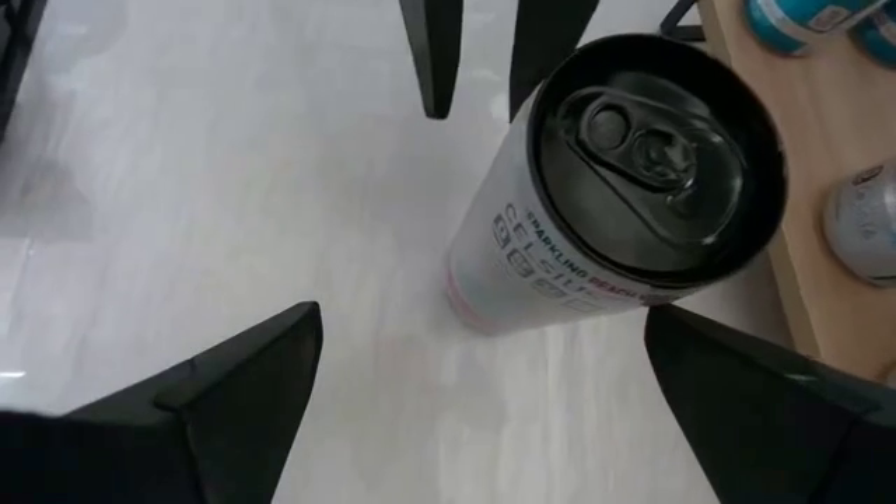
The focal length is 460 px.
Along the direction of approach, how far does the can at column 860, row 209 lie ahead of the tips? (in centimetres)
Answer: ~10.4 cm
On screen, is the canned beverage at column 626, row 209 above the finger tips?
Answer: yes
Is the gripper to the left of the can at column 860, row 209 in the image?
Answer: yes
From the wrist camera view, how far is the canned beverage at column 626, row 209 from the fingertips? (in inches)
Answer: ~1.6 in
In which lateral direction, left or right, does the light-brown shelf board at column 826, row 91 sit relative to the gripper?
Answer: right
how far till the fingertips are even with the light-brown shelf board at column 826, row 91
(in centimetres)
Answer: ~15.8 cm
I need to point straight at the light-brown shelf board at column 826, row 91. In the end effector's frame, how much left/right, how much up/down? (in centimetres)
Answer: 19.1 cm to the right, then 5.1 cm up
